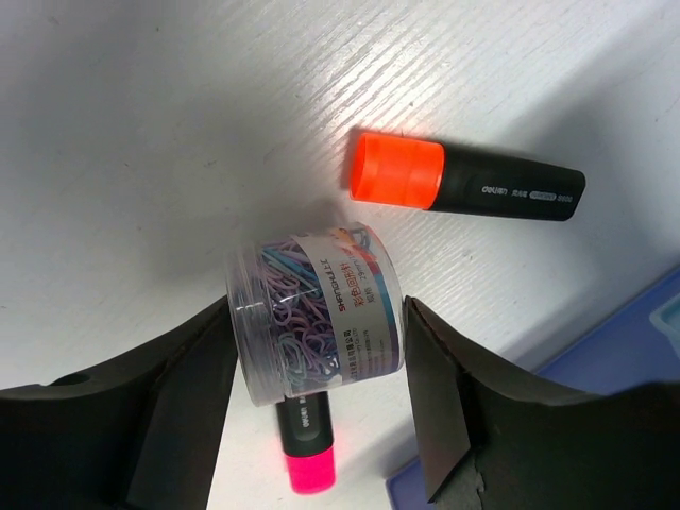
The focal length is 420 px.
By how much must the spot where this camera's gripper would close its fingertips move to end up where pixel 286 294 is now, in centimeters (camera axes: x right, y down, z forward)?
(-1.0, -0.6, -2.3)

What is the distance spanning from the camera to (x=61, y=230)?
0.516 ft

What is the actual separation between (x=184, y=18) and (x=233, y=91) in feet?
0.087

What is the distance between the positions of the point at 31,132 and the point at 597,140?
22.7 cm

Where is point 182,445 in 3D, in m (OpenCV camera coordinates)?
(-0.036, 0.042, 0.095)

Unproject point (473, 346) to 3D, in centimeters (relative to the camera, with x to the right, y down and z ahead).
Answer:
(3.2, 2.1, 10.0)

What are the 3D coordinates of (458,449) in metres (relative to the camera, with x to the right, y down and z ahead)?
(0.024, 0.038, 0.083)

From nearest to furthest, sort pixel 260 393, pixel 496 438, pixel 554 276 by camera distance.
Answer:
pixel 496 438 < pixel 260 393 < pixel 554 276

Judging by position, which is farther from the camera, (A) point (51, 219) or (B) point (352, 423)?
(B) point (352, 423)

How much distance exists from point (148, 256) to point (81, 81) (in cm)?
6.7

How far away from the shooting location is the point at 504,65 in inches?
6.41

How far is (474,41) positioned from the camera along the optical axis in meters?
0.157

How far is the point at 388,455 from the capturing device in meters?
0.254

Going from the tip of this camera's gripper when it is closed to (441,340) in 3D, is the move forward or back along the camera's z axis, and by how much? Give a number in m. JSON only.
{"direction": "back", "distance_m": 0.046}

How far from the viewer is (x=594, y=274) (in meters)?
0.221

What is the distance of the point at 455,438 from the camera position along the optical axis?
0.280ft

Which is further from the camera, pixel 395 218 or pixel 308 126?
pixel 395 218

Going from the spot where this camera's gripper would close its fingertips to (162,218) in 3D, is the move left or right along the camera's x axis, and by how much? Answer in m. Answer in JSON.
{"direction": "left", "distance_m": 0.064}

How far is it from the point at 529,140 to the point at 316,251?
11.1 cm

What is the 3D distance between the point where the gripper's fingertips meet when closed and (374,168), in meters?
0.055

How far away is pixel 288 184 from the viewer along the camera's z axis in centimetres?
16.7

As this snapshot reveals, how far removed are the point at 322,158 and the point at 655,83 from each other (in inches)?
5.86

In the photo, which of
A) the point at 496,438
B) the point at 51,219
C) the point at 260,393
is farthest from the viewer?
the point at 51,219

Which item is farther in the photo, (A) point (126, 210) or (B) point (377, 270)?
(A) point (126, 210)

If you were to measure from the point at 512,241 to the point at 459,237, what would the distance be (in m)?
0.029

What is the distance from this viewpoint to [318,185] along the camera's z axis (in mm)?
170

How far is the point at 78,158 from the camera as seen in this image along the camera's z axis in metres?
0.148
